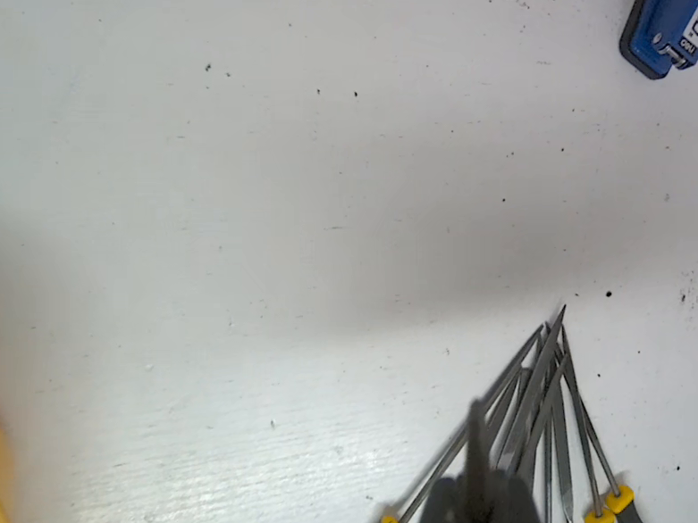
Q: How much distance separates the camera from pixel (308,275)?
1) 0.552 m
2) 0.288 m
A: 2
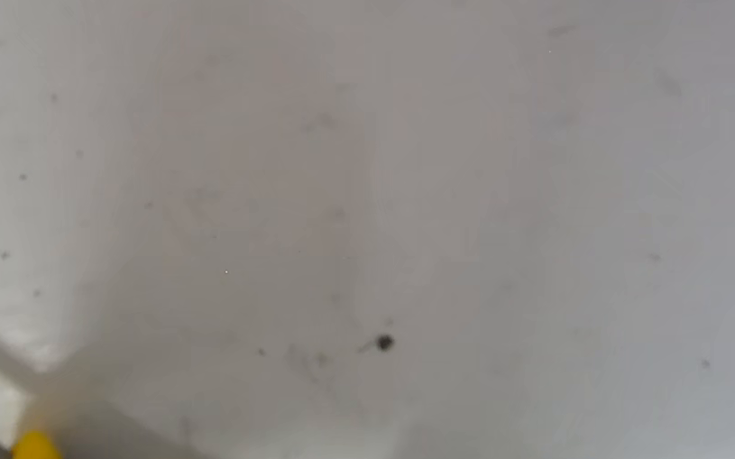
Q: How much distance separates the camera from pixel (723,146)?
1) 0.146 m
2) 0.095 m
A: 2
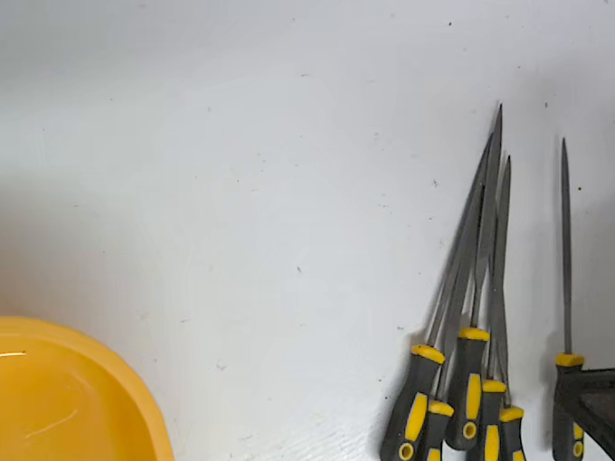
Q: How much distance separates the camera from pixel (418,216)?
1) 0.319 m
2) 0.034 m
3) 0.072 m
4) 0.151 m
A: 1
